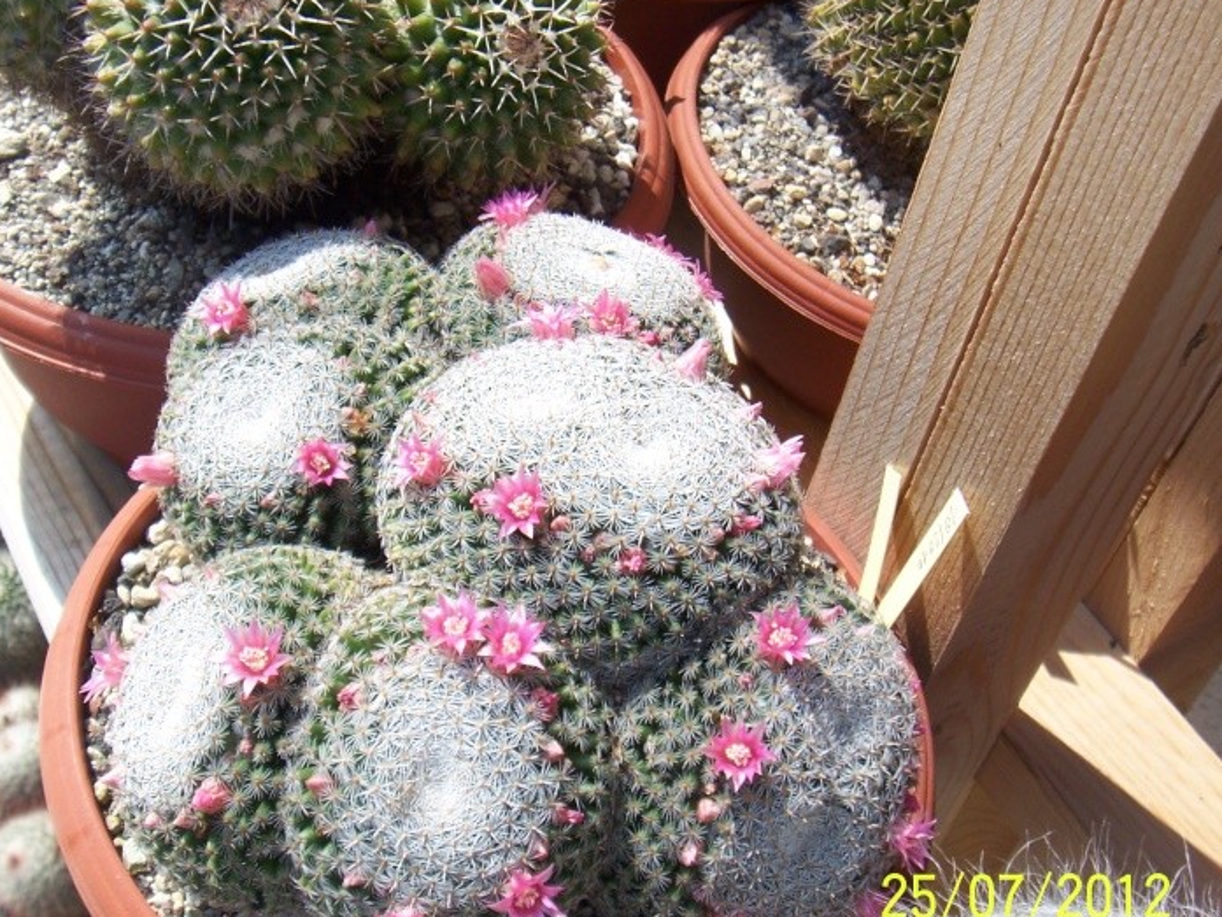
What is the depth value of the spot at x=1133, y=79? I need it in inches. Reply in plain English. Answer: The distance between the lens and the spot at x=1133, y=79 is 13.6 inches.
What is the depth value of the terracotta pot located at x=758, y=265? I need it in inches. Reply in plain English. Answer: The distance between the lens and the terracotta pot located at x=758, y=265 is 20.3 inches.
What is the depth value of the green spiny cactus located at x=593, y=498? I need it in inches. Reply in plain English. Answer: The distance between the lens and the green spiny cactus located at x=593, y=498 is 14.7 inches.
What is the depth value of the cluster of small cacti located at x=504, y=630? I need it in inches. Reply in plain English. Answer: The distance between the lens and the cluster of small cacti located at x=504, y=630 is 14.4 inches.
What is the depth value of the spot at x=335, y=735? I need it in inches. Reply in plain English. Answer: The distance between the lens and the spot at x=335, y=735 is 14.4 inches.
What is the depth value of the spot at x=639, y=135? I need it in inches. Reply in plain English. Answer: The distance between the lens and the spot at x=639, y=135 is 21.6 inches.
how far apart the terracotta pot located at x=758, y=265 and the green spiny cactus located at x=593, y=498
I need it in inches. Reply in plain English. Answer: The vector from the terracotta pot located at x=758, y=265 to the green spiny cactus located at x=593, y=498 has a length of 6.4 inches.
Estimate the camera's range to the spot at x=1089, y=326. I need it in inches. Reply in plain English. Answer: From where the picture was taken, the spot at x=1089, y=326 is about 14.4 inches away.
